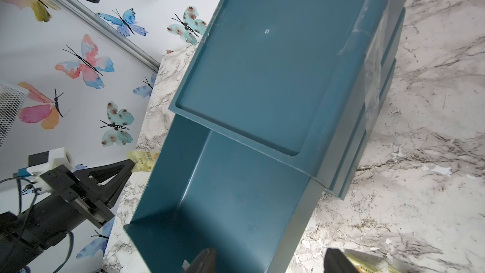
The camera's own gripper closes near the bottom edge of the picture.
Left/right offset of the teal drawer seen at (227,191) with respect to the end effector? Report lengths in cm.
Probably 4.8 centimetres left.
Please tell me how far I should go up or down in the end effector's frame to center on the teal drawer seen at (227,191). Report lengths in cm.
Move 5.7 centimetres down.
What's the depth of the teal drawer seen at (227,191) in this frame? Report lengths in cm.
Maybe 23.7 centimetres.
